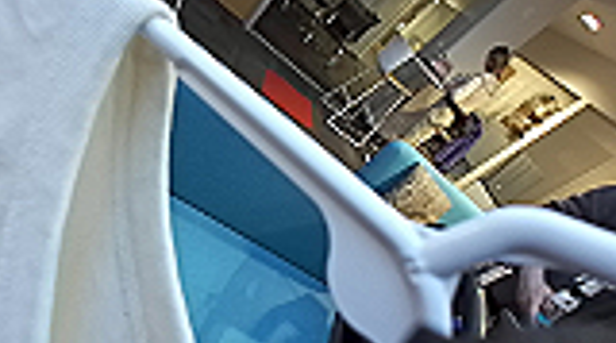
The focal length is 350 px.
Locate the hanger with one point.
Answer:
[302, 171]

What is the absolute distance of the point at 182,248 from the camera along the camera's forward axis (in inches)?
33.51

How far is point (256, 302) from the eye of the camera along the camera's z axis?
0.905m

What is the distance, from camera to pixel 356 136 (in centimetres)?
334.8

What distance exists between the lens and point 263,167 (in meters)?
0.891

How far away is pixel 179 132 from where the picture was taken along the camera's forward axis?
31.99 inches

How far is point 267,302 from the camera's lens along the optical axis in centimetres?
93.3
